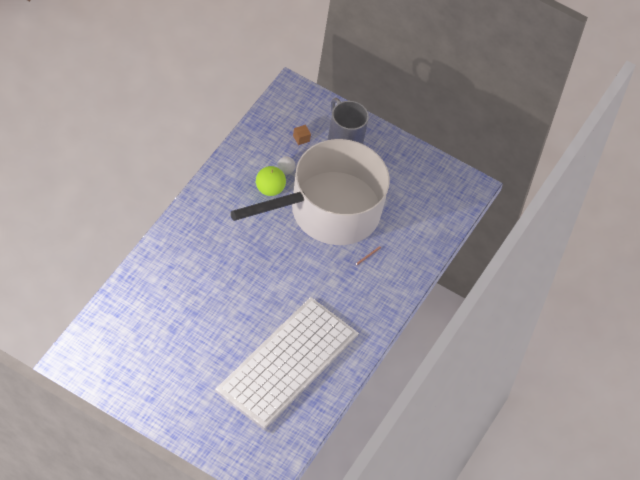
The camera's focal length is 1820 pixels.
Along the camera's viewing axis, the block seen at <302, 134> is 4.01 m out.
In camera coordinates, the pot seen at <334, 192> has a depth of 3.96 m.
The mug seen at <348, 121> lies at roughly 4.05 m from the camera.
The distance from the camera to the ball seen at <286, 165> is 3.95 m.
Comparing how far the surface at <66, 449> and the surface at <207, 228> are from the camera, the nearer is the surface at <66, 449>.
Measured from the camera, the surface at <383, 265> is 3.87 m away.
The depth of the surface at <444, 111> is 4.31 m.
The distance between the lens and the surface at <353, 208> is 3.94 m.
